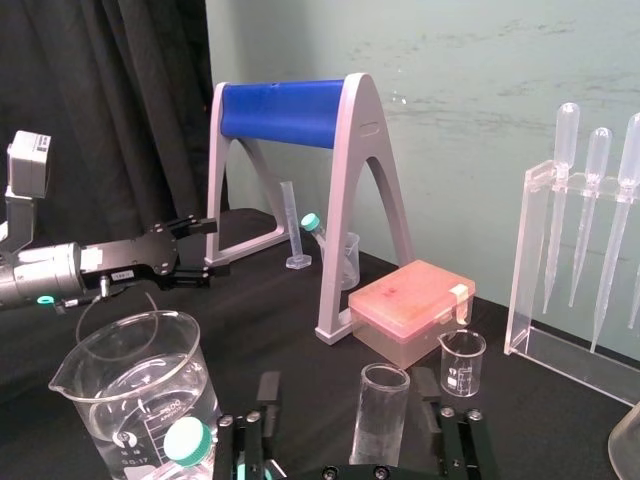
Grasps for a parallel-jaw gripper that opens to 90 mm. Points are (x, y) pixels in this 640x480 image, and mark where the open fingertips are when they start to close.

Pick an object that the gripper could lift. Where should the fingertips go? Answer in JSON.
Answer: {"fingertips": [[425, 362], [496, 372]]}

